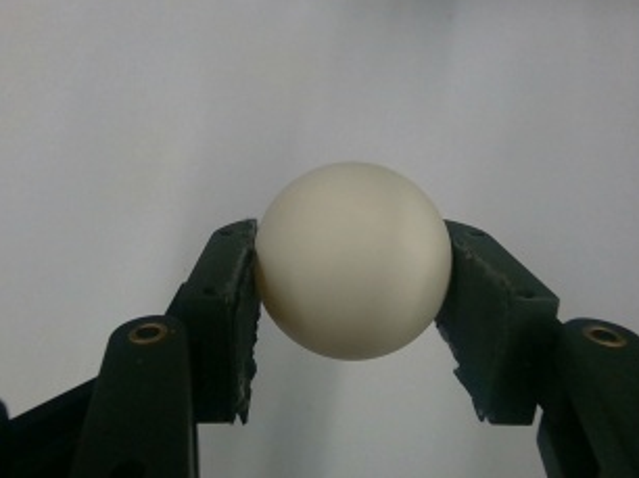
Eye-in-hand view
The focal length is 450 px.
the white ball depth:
81 mm
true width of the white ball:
37 mm
